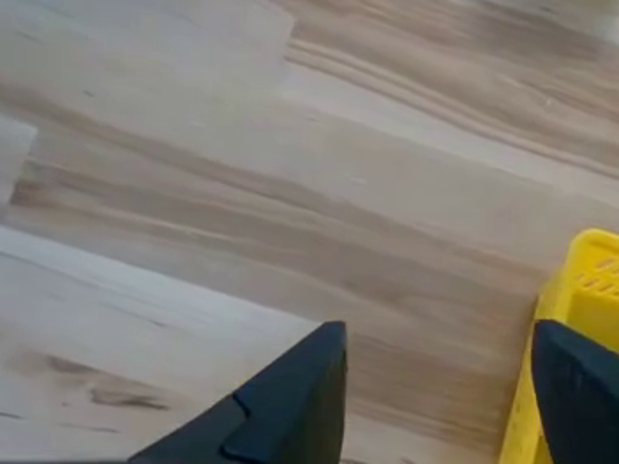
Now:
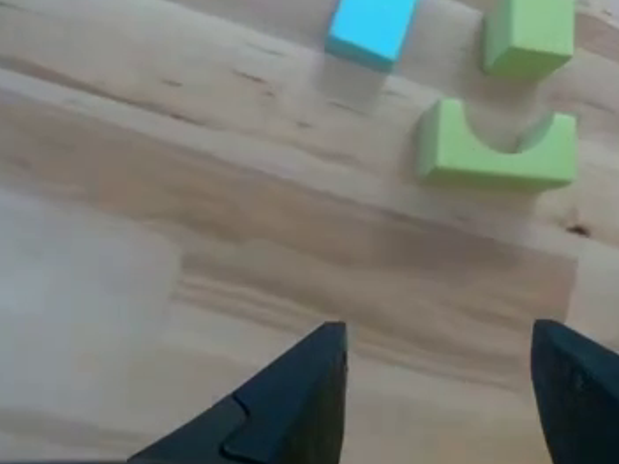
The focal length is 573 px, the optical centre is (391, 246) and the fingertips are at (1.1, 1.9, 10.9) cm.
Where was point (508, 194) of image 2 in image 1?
out of view
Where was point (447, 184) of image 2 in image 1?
out of view
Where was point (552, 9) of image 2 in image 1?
out of view
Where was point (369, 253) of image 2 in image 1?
[461, 33]
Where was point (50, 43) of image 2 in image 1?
out of view
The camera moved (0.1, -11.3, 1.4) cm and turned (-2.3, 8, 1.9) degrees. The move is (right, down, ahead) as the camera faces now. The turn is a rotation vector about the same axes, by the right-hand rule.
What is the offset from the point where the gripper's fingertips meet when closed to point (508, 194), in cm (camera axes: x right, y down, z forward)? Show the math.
In image 1: out of view, so can't triangulate
Depth ≈ 26.6 cm
Right of the camera = (x - centre x) * depth / focal length = (508 - 391) * 26.6 / 573 = 5.4 cm
Down from the camera = (y - centre y) * depth / focal length = (194 - 246) * 26.6 / 573 = -2.4 cm
From the fingertips = (right, down, depth) - fingertips = (5.4, -2.4, 26.6) - (1.1, 1.9, 10.9) = (4.3, -4.3, 15.7) cm
Would closing now pinch that exact spot? no
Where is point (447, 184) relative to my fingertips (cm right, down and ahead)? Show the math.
In image 1: out of view, so can't triangulate
Depth ≈ 25.7 cm
Right of the camera = (x - centre x) * depth / focal length = (447 - 391) * 25.7 / 573 = 2.5 cm
Down from the camera = (y - centre y) * depth / focal length = (184 - 246) * 25.7 / 573 = -2.8 cm
From the fingertips = (right, down, depth) - fingertips = (2.5, -2.8, 25.7) - (1.1, 1.9, 10.9) = (1.4, -4.7, 14.8) cm
Would closing now pinch that exact spot? no
